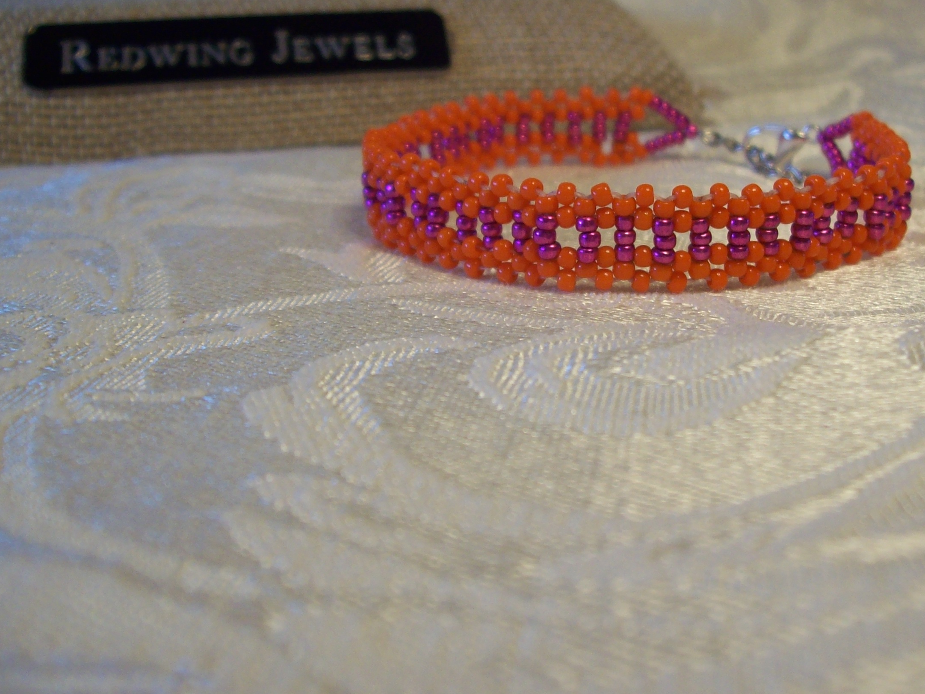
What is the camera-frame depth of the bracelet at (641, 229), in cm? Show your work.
Opposite edges: (364, 188), (912, 188)
Physical size across the view ~ 6.4 cm
Size in the image = 912 - 364 = 548 px
Focal length ~ 1270 px
Depth = focal length * physical size / size in the image = 1270 * 6.4 / 548 = 14.8 cm
